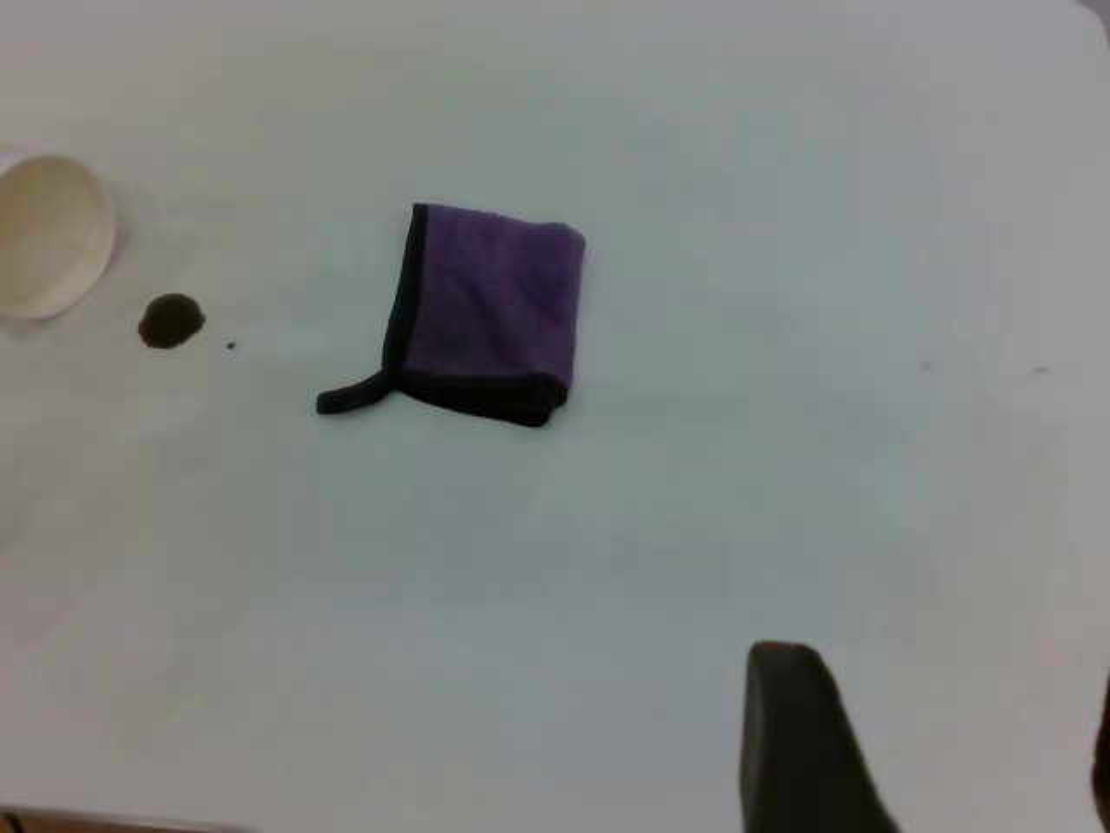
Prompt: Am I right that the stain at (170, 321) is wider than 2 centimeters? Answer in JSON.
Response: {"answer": true}

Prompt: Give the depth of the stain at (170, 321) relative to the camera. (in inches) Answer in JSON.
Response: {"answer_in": 23.0}

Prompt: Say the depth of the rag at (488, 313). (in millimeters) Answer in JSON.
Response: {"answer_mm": 574}

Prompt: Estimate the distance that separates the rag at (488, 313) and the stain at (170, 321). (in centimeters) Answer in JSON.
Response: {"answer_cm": 17.5}

